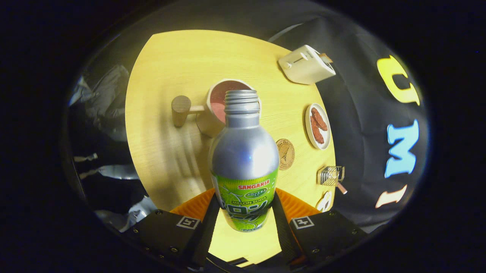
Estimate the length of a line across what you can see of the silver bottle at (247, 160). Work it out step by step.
Physical size: about 5.3 cm
Edge pixels: (211, 160), (279, 160)
Size in pixels = 279 - 211 = 68 px
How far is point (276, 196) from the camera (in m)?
0.120
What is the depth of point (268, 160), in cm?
8.9
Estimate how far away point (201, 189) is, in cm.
21.8
